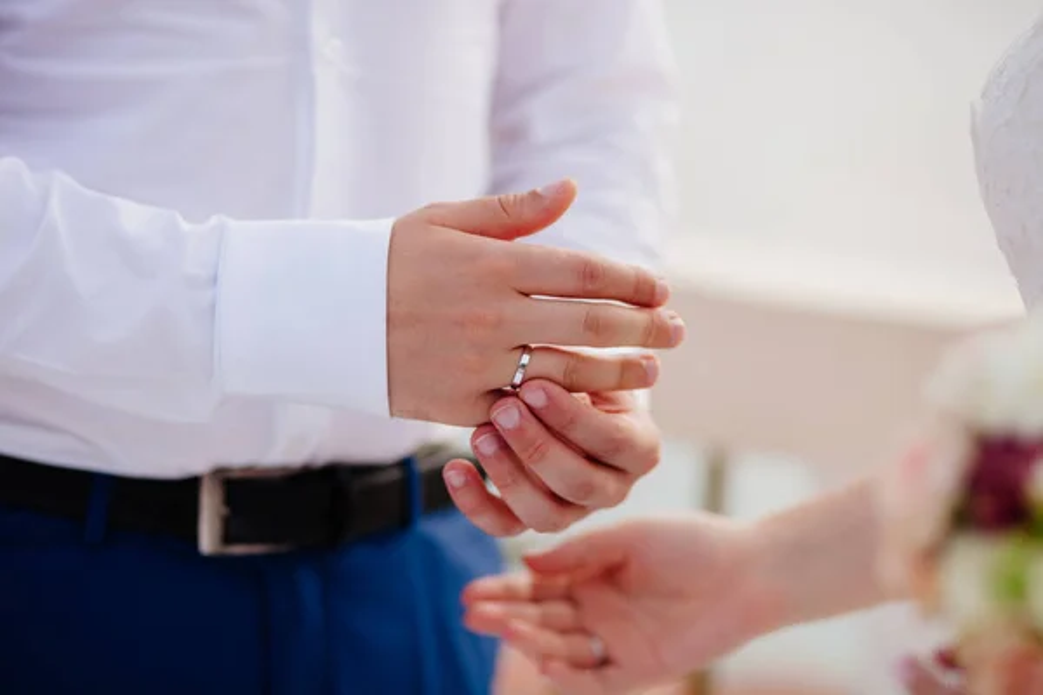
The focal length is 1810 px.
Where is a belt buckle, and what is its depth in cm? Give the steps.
Location: (221, 513)
Opposite edges: (216, 555), (242, 468)
Size in pixels = √((242 - 216)² + (555 - 468)²) = 91 px
Actual size ≈ 5.6 cm
Distance from the camera = focal length · actual size / size in pixels = 1810 · 5.6 / 91 = 111.4 cm
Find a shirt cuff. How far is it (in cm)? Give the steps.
Location: (305, 313)
Opposite edges: (284, 223), (327, 405)
Size in pixels = √((327 - 284)² + (405 - 223)²) = 187 px
Actual size ≈ 10.1 cm
Distance from the camera = focal length · actual size / size in pixels = 1810 · 10.1 / 187 = 97.8 cm
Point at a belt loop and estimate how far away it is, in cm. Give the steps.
Location: (414, 490)
Opposite edges: (411, 456), (416, 523)
Size in pixels = √((416 - 411)² + (523 - 456)²) = 67 px
Actual size ≈ 4.5 cm
Distance from the camera = focal length · actual size / size in pixels = 1810 · 4.5 / 67 = 121.6 cm
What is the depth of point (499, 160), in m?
1.290
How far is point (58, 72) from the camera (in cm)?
106.2
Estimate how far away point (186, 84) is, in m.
1.078
